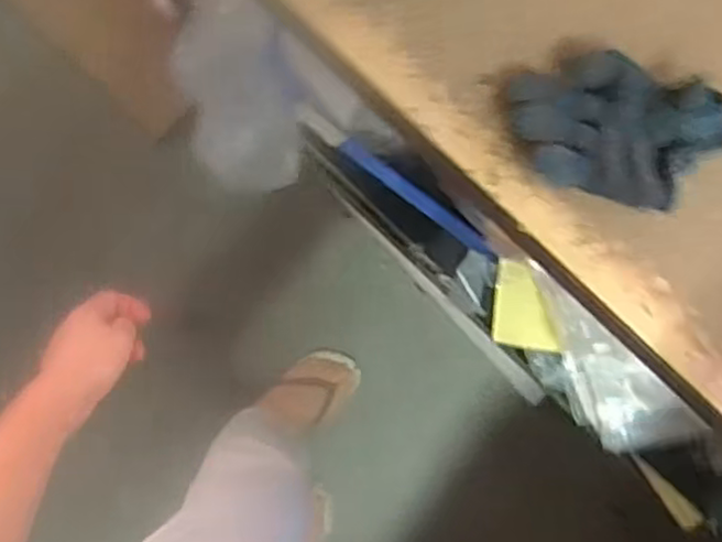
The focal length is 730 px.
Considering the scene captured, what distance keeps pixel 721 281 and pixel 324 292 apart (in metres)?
0.733

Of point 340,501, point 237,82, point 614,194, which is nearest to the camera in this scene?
point 614,194

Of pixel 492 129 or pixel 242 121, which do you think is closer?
pixel 492 129

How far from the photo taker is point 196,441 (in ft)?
3.725

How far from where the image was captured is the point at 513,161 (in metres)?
0.545

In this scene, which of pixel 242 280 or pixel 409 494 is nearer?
pixel 242 280

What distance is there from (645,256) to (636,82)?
12.3cm

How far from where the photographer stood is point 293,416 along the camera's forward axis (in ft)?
3.722

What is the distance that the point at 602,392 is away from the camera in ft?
3.294

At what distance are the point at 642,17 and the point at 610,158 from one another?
0.122 m

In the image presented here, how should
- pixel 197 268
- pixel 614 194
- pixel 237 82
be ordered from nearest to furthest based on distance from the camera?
pixel 614 194 < pixel 237 82 < pixel 197 268

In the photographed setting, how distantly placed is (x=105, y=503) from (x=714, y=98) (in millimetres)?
920

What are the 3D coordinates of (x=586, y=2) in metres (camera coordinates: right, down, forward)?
(0.163, -0.199, 0.562)

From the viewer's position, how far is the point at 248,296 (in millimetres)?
1164

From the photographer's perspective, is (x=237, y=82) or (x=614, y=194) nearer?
(x=614, y=194)

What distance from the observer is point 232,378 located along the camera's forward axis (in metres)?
1.168

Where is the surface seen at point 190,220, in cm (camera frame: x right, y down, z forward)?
(-26.7, -7.8, 111.5)

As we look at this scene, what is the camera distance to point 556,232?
0.549 metres

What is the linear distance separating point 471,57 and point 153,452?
31.74 inches

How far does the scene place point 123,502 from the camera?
1.067 m

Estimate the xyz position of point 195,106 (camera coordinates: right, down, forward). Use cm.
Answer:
(-19.7, -19.4, 83.9)

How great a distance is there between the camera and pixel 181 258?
1.121 metres

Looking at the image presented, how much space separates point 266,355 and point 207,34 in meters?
0.546
